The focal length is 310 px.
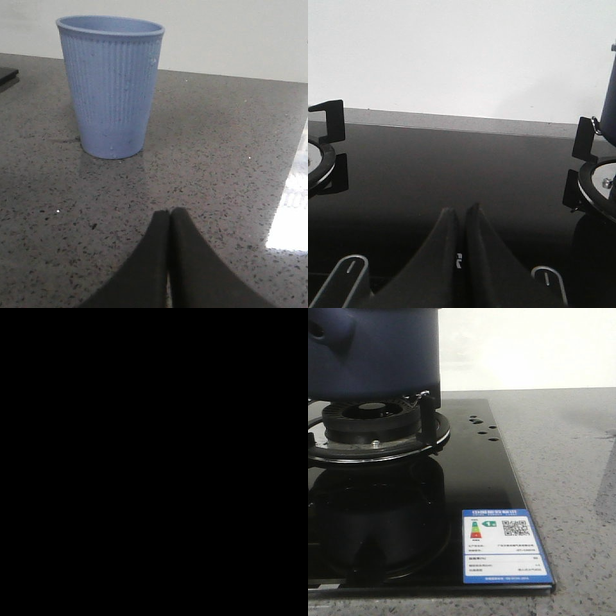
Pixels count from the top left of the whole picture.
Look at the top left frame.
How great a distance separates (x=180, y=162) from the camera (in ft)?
0.919

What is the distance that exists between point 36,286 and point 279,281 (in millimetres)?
131

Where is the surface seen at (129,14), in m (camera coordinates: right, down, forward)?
(-0.039, -0.224, 0.506)

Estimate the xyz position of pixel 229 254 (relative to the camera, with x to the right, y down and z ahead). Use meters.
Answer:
(0.046, 0.061, 0.191)

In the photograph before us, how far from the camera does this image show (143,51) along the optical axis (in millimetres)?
226

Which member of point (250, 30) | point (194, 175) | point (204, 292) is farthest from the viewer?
point (250, 30)

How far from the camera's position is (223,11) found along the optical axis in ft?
1.600

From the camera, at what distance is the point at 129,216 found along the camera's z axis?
0.215 metres

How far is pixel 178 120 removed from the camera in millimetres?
360

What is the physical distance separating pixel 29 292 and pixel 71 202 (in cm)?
7.1

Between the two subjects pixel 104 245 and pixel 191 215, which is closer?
pixel 104 245

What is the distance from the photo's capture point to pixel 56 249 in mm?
188

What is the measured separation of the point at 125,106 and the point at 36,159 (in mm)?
90

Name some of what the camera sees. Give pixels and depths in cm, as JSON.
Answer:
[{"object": "pale blue ribbed cup", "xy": [112, 84], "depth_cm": 23.3}]

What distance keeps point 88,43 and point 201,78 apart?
1.040 feet

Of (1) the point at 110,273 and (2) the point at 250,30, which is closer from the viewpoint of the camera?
(1) the point at 110,273

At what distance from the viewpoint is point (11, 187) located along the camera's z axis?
9.33 inches

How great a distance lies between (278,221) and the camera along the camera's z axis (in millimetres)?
220
